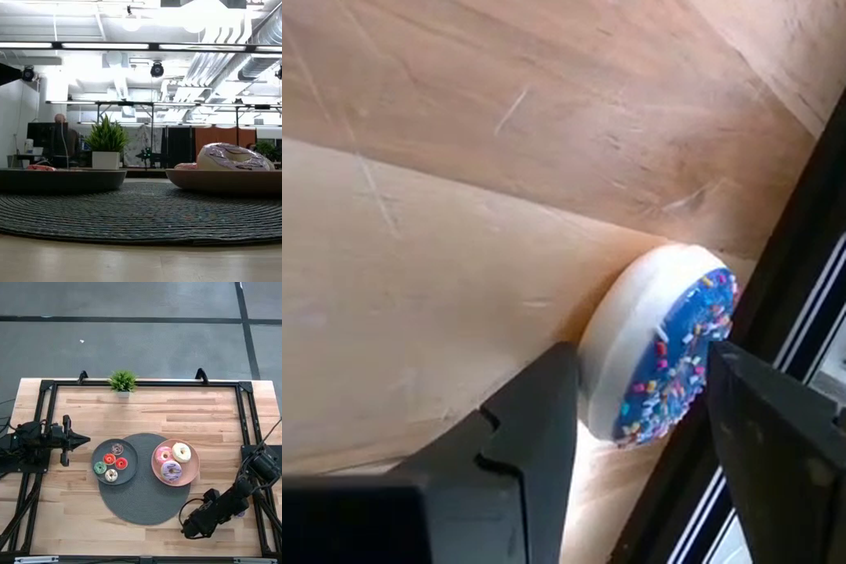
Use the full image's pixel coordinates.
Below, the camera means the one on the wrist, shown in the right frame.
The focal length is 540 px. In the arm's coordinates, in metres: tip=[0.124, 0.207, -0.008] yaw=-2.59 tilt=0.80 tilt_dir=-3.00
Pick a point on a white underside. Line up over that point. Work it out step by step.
White underside: pixel (604, 354)
Going straight down, the gripper lands at: (647, 361)
Error right in the image ≈ -0.006 m
Error up in the image ≈ 0.001 m
Image right, in the arm's axes = (cos(yaw), sin(yaw)) = (cos(-2.59), sin(-2.59)) = (-0.852, -0.524)
Image up, in the arm's axes = (-sin(yaw), cos(yaw)) = (0.524, -0.852)
Move = error right × image right + error up × image up = -0.006 × (-0.852, -0.524) + 0.001 × (0.524, -0.852) = (0.006, 0.002) m
New position = tip + move = (0.124, 0.207) + (0.006, 0.002) = (0.130, 0.209) m
Distance to move = √(0.006² + 0.002²) = 0.006 m
Lined up before the move (within 0.02 m)? 0.006 < 0.02, so yes
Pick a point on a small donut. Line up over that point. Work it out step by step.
Small donut: pixel (658, 325)
Going straight down, the gripper lands at: (647, 361)
Error right in the image ≈ 0.005 m
Error up in the image ≈ 0.005 m
Image right, in the arm's axes = (cos(yaw), sin(yaw)) = (cos(-2.59), sin(-2.59)) = (-0.852, -0.524)
Image up, in the arm's axes = (-sin(yaw), cos(yaw)) = (0.524, -0.852)
Move = error right × image right + error up × image up = 0.005 × (-0.852, -0.524) + 0.005 × (0.524, -0.852) = (-0.002, -0.007) m
New position = tip + move = (0.124, 0.207) + (-0.002, -0.007) = (0.122, 0.200) m
Distance to move = √((-0.002)² + (-0.007)²) = 0.007 m
Lined up before the move (within 0.02 m)? 0.007 < 0.02, so yes
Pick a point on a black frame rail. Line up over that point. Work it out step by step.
Black frame rail: pixel (834, 304)
Going straight down, the gripper lands at: (647, 361)
Error right in the image ≈ 0.097 m
Error up in the image ≈ -0.039 m, after correcting for the viewing angle (in raw pixels, the point is above the landing spot)
Image right, in the arm's axes = (cos(yaw), sin(yaw)) = (cos(-2.59), sin(-2.59)) = (-0.852, -0.524)
Image up, in the arm's axes = (-sin(yaw), cos(yaw)) = (0.524, -0.852)
Move = error right × image right + error up × image up = 0.097 × (-0.852, -0.524) + (-0.039) × (0.524, -0.852) = (-0.103, -0.018) m
New position = tip + move = (0.124, 0.207) + (-0.103, -0.018) = (0.021, 0.189) m
Distance to move = √((-0.103)² + (-0.018)²) = 0.105 m
Lined up before the move (within 0.02 m)? 0.105 ≥ 0.02, so no
